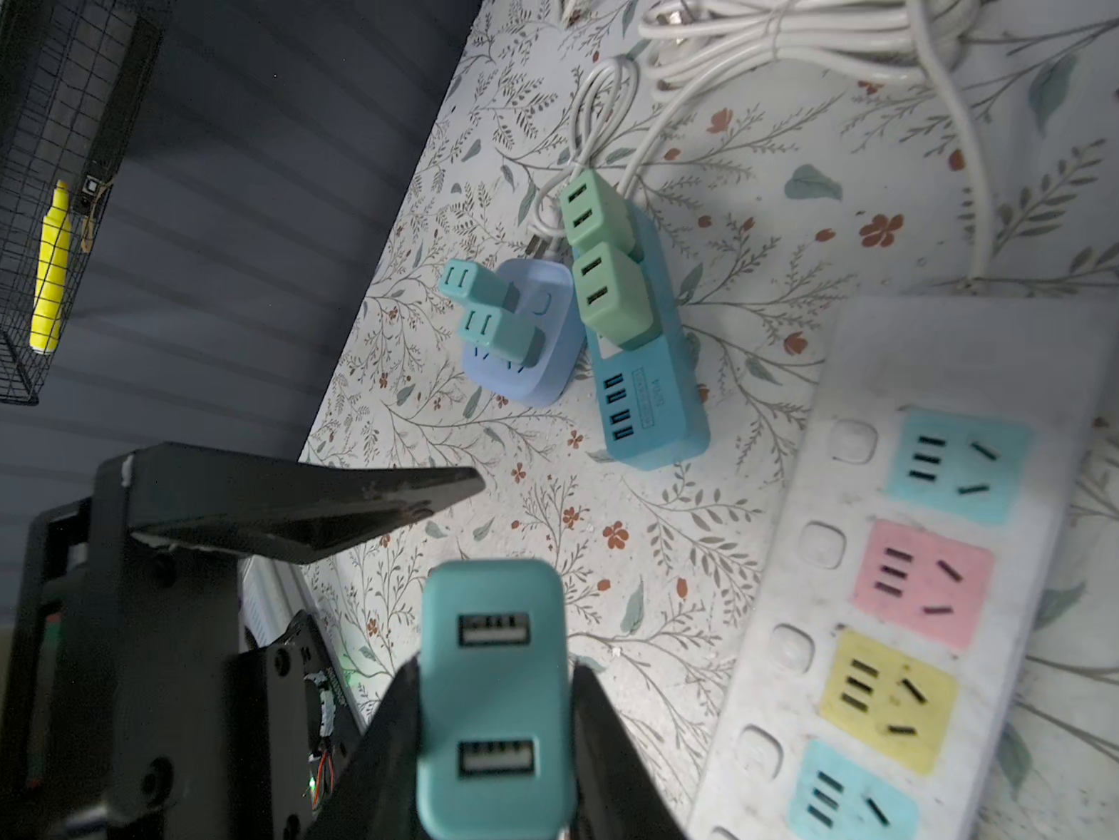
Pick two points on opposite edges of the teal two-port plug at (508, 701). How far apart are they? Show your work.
Physical size ≈ 2.4 cm
Opposite edges: (420, 704), (569, 700)
Apparent size = √((569 − 420)² + (704 − 700)²) = 149 px
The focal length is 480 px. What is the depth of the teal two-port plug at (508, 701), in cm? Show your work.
Distance from the camera = focal length × physical size / apparent size = 480 × 2.4 / 149 = 7.7 cm
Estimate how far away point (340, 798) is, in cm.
6.2
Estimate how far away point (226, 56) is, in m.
0.48
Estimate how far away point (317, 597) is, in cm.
53.9
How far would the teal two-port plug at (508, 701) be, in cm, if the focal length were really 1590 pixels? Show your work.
Distance from the camera = focal length × physical size / apparent size = 1590 × 2.4 / 149 = 25.6 cm
